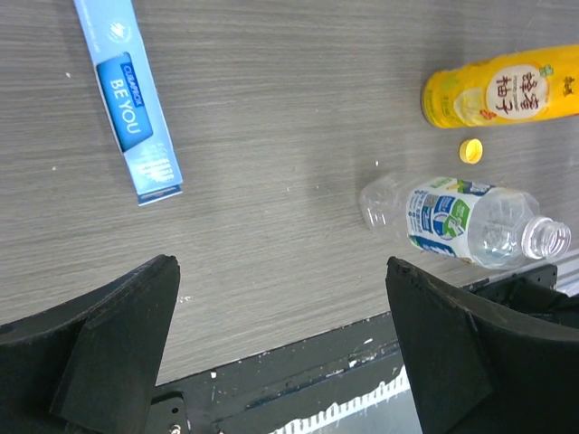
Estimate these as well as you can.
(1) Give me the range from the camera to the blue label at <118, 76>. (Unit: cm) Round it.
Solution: 26 centimeters.
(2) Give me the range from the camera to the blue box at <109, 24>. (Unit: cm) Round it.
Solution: 25 centimeters.
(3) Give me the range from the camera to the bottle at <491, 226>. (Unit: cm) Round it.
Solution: 26 centimeters.
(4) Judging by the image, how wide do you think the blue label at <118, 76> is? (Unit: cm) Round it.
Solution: 3 centimeters.
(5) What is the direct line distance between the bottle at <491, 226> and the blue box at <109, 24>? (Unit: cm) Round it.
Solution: 31 centimeters.
